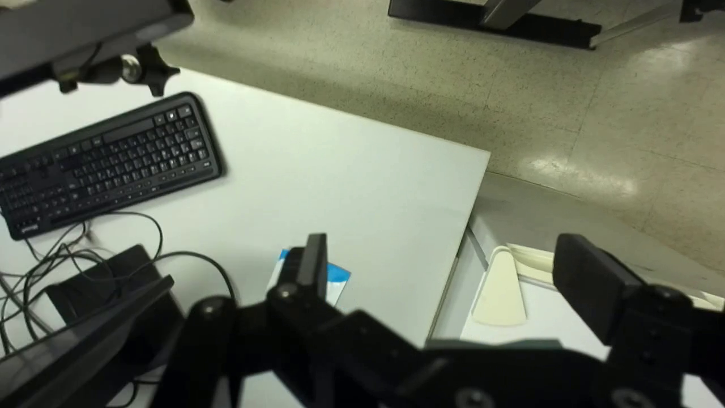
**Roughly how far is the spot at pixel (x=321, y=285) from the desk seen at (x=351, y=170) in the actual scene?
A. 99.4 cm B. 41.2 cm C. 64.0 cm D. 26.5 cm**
C

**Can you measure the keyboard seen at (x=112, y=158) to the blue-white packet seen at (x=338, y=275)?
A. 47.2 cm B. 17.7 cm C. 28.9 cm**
A

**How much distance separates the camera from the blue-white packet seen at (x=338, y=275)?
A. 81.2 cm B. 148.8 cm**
A

